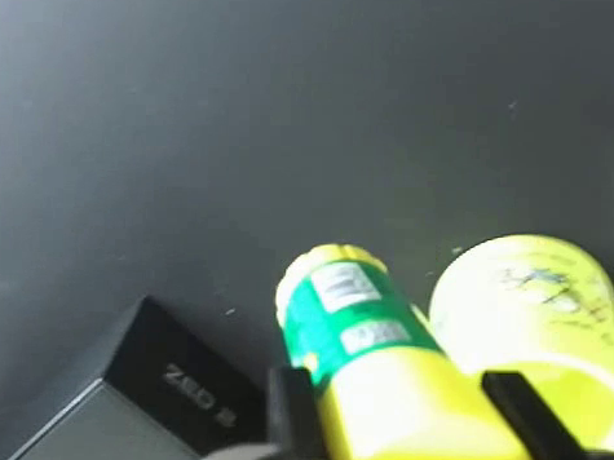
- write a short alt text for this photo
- a yellow and green tube between black gripper fingers, beside a lime-yellow cup and a black box on a dark surface.
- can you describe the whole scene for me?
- a yellow tube with a green label, which looks like a glue stick, sits between two black gripper fingers at the bottom of the view. to its right is a bright yellow-green cup with a dark design on it, and at the lower left is a black box with zed 2 printed on it. everything is on a plain dark surface that's mostly empty.
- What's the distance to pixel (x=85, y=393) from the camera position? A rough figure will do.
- 437 mm.
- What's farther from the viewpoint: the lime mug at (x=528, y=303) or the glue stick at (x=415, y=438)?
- The lime mug.
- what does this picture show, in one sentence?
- it's a gripper's view of a dark tabletop with a yellow and green tube, a bright yellowish cup and a black zed 2 box near the bottom.
